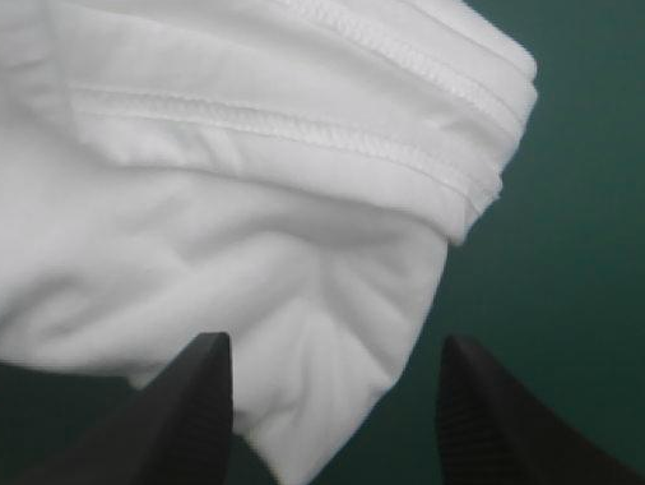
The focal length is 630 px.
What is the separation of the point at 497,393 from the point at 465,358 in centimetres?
1.2

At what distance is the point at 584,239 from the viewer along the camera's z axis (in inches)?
8.42

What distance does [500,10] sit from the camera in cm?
20.2

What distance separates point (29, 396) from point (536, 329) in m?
0.168

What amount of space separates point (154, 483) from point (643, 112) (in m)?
0.199

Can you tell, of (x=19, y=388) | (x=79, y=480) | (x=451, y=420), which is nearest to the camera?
(x=79, y=480)

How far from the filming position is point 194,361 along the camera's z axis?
4.13 inches

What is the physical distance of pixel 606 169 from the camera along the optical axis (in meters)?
0.212

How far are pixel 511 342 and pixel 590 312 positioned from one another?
0.096ft

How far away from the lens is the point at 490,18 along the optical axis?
202mm

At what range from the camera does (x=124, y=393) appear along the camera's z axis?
8.20 inches

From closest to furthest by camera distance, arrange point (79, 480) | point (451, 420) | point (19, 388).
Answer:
point (79, 480), point (451, 420), point (19, 388)

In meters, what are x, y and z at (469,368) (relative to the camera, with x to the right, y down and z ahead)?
(0.024, 0.020, 0.104)

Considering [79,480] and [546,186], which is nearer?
[79,480]

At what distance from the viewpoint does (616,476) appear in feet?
0.248

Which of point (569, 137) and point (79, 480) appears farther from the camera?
point (569, 137)

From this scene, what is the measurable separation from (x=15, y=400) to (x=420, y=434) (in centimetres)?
13.3

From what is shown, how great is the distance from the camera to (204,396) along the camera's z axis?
0.100m

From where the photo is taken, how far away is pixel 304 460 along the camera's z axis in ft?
0.572

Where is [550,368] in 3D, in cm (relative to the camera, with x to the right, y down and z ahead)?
(7.8, 4.3, 21.7)

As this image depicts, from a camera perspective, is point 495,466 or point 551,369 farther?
point 551,369

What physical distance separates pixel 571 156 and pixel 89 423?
0.181 m

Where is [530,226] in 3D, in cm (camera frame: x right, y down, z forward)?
(7.0, -0.5, 21.2)
